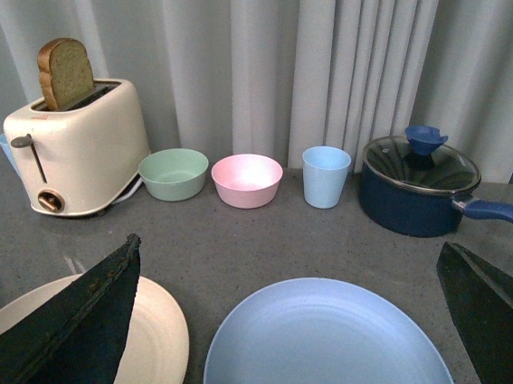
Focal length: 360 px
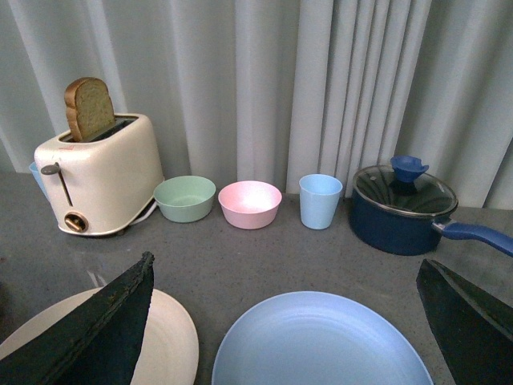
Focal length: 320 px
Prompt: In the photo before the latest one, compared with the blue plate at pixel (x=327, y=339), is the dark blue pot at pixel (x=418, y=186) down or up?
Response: up

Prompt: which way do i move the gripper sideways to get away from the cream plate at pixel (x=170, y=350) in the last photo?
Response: right

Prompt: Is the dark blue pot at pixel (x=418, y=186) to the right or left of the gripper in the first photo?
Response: right

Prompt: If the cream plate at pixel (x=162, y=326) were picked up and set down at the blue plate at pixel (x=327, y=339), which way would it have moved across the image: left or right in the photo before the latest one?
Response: right

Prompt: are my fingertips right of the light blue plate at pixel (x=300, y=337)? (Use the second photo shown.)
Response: no

